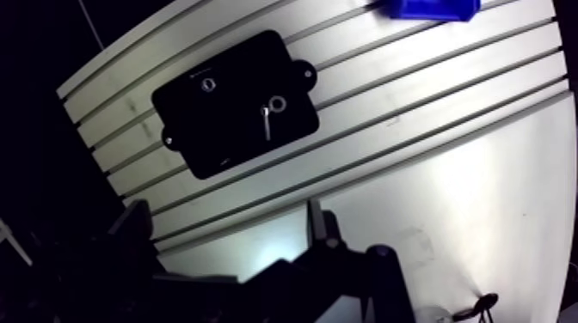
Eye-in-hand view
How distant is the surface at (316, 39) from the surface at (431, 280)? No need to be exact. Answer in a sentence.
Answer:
They're about 470 mm apart.
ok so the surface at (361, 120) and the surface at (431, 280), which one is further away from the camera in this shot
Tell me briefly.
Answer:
The surface at (431, 280), by depth.
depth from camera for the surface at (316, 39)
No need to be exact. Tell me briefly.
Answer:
405 mm from the camera.
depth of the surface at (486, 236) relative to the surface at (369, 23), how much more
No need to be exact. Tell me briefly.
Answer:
About 117 mm further away.
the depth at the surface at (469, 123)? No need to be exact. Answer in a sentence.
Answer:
It's roughly 438 mm from the lens.
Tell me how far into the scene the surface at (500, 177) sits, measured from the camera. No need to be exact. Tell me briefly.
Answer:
Close to 459 mm.
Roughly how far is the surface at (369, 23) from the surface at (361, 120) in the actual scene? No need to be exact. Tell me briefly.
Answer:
approx 135 mm
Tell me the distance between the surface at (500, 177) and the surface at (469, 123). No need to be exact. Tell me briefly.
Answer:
Estimated: 115 mm.
